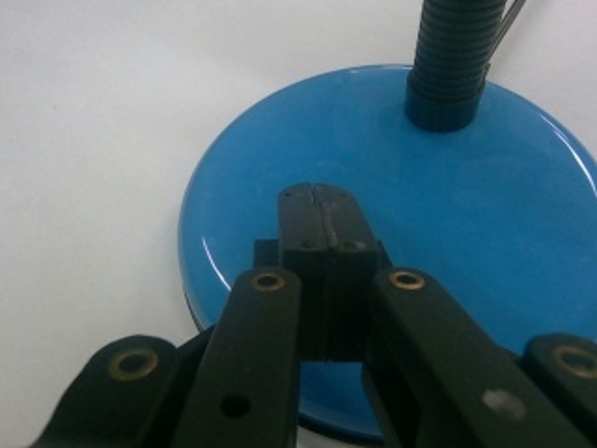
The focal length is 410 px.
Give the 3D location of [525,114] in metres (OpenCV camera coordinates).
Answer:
(0.077, -0.037, 0.140)

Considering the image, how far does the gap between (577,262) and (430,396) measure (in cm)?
8.1

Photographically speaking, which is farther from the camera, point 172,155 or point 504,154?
point 172,155

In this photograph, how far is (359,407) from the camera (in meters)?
0.092

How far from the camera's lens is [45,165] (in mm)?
185

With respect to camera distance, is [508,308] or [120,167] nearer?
[508,308]

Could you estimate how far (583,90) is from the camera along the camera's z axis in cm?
17.8

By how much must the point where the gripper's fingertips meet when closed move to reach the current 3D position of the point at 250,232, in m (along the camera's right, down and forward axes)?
(-0.019, -0.004, 0.009)

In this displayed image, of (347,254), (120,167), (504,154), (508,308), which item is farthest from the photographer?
(120,167)

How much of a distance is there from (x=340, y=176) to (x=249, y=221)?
3.3cm

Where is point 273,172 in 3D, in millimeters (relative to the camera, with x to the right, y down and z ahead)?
(-8, -17, 134)

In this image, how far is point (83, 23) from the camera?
261 mm

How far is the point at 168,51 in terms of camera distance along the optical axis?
0.750ft

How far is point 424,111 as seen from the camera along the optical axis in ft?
0.444

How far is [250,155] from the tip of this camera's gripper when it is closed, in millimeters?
45

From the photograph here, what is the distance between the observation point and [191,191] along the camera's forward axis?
0.444 ft

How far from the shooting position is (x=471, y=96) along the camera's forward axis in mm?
131

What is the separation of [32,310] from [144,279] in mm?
42

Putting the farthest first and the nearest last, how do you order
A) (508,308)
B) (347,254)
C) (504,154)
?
(504,154) > (508,308) > (347,254)

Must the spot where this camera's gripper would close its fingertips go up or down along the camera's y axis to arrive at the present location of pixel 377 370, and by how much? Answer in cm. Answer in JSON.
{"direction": "down", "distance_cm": 2.1}

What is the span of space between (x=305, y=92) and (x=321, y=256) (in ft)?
0.313

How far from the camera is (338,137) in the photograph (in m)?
0.140

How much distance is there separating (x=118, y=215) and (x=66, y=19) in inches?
7.46

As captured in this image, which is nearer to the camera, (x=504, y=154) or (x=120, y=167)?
(x=504, y=154)

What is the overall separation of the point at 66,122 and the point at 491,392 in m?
0.220

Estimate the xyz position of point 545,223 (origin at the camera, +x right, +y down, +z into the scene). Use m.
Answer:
(0.070, 0.000, 0.117)

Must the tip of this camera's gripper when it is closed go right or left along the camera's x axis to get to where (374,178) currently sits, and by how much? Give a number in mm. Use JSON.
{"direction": "right", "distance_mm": 19}
